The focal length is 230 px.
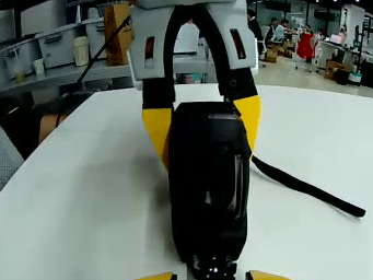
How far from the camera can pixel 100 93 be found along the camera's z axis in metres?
0.496

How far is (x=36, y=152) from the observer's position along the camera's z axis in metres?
0.280

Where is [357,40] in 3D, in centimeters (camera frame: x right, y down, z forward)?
(360.4, -232.5, 369.5)

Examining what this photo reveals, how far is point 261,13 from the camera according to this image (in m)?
5.027

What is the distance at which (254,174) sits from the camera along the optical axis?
0.220 m

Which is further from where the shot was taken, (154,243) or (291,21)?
(291,21)

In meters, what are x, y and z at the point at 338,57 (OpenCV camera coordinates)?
(3.061, -1.826, 3.816)

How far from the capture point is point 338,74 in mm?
3569

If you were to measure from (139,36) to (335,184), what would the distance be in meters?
0.228

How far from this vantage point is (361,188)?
0.617ft

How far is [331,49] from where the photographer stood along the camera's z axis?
12.790 feet

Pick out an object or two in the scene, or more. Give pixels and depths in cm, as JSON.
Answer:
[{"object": "blade hook", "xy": [216, 275], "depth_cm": 11.4}]

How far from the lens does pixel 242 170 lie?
116 millimetres

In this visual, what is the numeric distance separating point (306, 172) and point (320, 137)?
0.100m

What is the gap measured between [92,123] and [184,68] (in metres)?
0.611

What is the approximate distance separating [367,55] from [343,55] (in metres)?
0.606

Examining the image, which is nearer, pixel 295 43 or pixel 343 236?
pixel 343 236

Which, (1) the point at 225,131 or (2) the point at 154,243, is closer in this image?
(1) the point at 225,131
